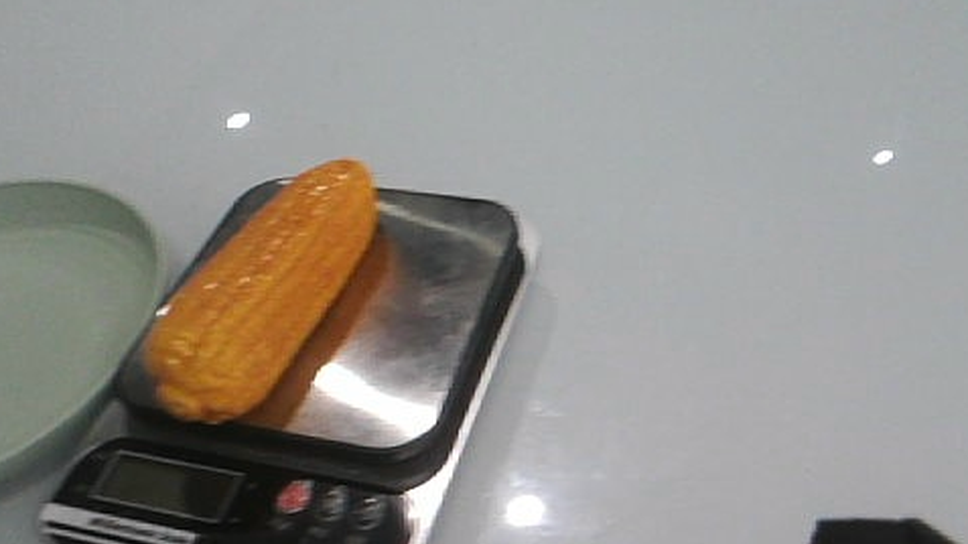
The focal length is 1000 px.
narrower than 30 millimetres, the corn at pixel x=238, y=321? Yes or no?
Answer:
No.
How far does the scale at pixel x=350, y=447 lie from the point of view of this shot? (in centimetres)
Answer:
36.0 centimetres.
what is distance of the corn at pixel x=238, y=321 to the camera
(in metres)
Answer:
0.356 metres.
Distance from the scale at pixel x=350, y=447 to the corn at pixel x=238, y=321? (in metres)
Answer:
0.060 metres.
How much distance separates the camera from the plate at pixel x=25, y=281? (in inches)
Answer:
19.1 inches.
